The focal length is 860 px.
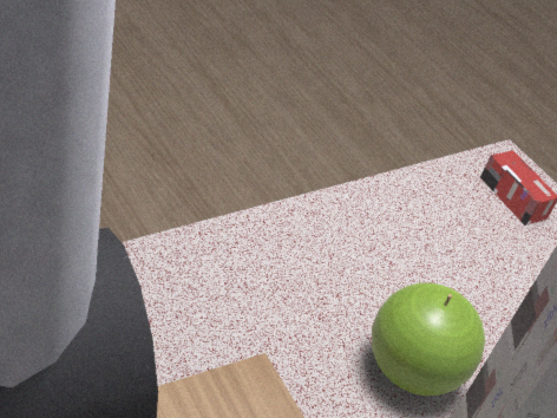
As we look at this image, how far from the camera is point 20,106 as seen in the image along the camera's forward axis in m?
0.271

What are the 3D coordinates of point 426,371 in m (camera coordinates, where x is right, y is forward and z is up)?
(0.104, 0.601, -0.114)

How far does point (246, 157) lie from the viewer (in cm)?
182.6

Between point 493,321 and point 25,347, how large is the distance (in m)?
0.475

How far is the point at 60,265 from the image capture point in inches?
12.78

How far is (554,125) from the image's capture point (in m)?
2.191

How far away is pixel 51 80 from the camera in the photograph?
272mm

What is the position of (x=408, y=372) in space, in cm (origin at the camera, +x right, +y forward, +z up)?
(9.2, 60.6, -11.6)

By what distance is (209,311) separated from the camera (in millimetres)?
664

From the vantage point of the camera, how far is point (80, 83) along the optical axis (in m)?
0.283

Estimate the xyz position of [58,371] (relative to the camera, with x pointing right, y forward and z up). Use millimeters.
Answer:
(-91, 358, -67)

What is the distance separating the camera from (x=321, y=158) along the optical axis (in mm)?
1879

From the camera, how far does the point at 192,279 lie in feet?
2.246
